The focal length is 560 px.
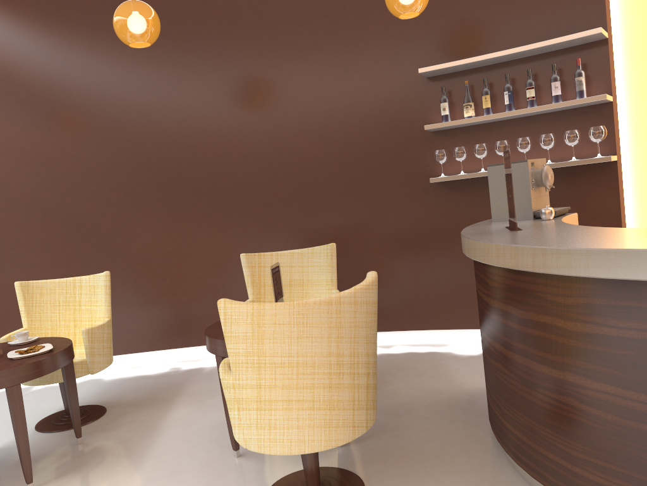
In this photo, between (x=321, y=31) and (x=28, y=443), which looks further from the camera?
(x=321, y=31)

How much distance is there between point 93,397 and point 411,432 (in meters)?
2.69

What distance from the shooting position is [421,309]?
16.1 feet

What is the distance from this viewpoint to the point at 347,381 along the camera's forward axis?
7.54ft

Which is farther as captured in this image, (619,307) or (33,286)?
(33,286)

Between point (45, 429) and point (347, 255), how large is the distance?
2.70 m

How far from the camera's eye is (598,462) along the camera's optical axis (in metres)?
2.02

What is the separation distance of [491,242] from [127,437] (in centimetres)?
262

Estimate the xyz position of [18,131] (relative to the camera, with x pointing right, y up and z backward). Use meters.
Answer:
(-2.82, 1.03, -5.17)

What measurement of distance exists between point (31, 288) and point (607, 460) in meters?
3.92

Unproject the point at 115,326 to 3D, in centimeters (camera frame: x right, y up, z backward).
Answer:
(-198, -79, -533)

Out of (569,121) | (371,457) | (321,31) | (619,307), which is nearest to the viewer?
(619,307)

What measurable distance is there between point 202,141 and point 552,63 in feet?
9.88

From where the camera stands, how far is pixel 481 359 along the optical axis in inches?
168

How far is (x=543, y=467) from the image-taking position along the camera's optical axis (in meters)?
2.29

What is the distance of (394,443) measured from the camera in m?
3.04

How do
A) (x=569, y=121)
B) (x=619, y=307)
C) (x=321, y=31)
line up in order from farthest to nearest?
(x=321, y=31) > (x=569, y=121) > (x=619, y=307)

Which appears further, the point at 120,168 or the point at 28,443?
the point at 120,168

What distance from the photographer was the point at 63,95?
515cm

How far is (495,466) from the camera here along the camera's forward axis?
2685 millimetres

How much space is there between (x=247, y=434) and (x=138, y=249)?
3331mm

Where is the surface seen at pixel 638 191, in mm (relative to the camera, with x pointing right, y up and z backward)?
(2641, 432, -4697)

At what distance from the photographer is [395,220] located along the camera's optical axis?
4.89 m
